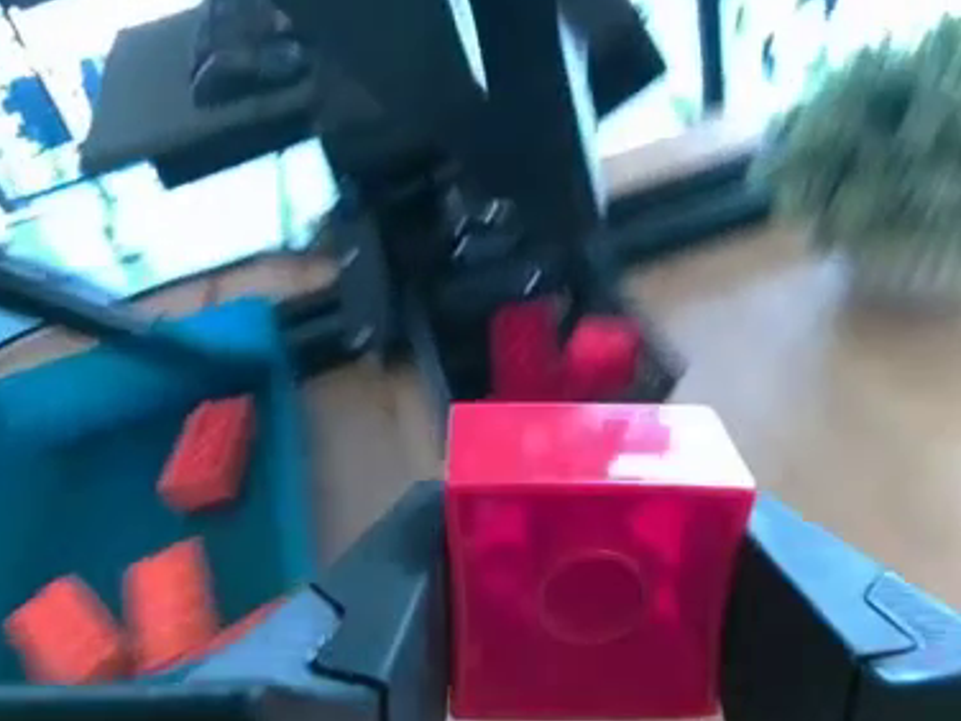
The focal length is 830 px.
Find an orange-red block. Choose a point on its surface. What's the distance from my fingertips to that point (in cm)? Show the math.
Where the fingertips would meet: pixel (571, 510), depth ≈ 10.9 cm
Orange-red block: pixel (205, 469), depth ≈ 43.8 cm
Forward = object depth - fingertip depth = 43.8 - 10.9 = 32.9 cm
Right of the fingertips ≈ -16.1 cm
Down from the fingertips ≈ 3.5 cm
Straight-line distance = sqrt(forward^2 + right^2 + down^2) = sqrt(32.9^2 + (-16.1)^2 + 3.5^2) = 36.8 cm
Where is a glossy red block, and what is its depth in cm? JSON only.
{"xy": [596, 487], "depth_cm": 8.2}
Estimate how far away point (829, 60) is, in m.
0.420
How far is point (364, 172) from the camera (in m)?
0.472
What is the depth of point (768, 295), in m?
0.492
